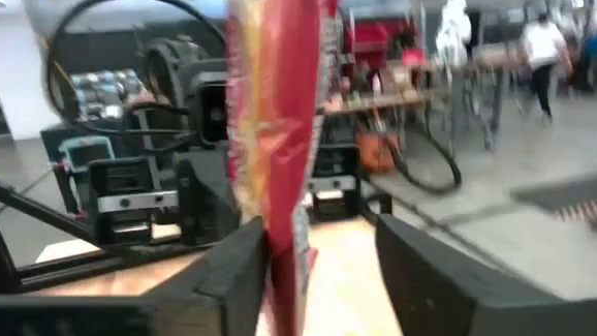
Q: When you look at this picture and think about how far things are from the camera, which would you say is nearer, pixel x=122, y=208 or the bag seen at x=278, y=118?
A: bag seen at x=278, y=118
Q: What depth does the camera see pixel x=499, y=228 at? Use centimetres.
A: 222
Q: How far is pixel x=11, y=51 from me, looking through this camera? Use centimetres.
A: 446
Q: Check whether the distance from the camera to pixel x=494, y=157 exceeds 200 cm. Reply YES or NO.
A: YES.
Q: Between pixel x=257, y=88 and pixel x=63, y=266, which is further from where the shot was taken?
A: pixel x=63, y=266
